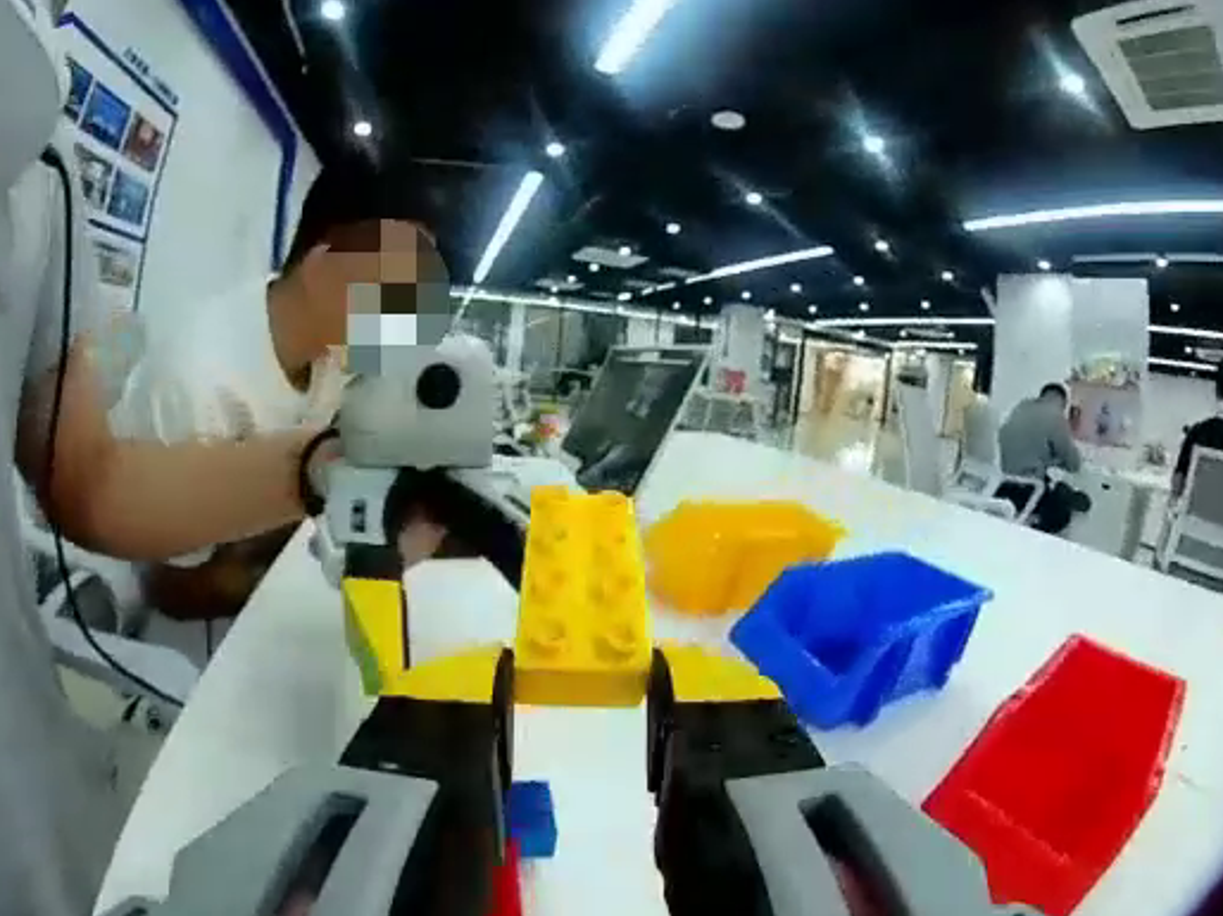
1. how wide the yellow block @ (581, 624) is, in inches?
1.2
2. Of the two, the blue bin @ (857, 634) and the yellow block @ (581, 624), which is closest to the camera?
yellow block
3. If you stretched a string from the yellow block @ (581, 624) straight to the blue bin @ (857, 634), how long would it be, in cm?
35.8
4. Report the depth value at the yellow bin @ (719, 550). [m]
0.412
